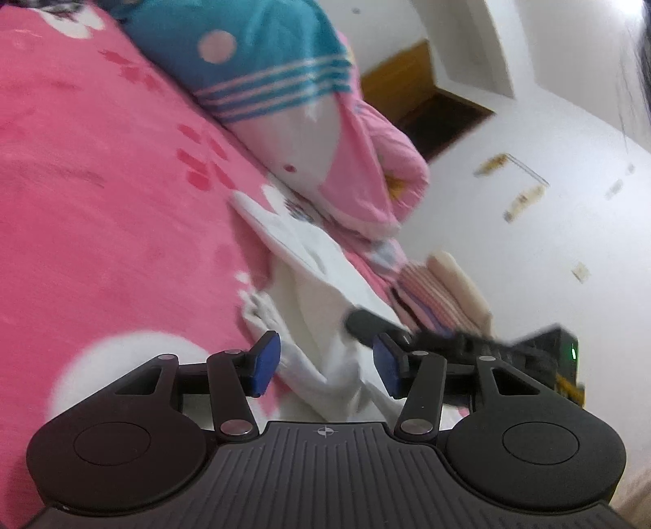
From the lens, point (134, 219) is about fourteen centimetres away.
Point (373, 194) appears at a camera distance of sixty-two centimetres.
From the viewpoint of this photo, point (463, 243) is one hundred seventy-five centimetres away.
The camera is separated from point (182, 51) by thirty-five centimetres.
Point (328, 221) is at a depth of sixty-nine centimetres.
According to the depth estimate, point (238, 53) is thirty-seven centimetres from the camera.
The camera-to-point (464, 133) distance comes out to two hundred thirteen centimetres.
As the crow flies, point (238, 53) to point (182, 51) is nine centimetres.
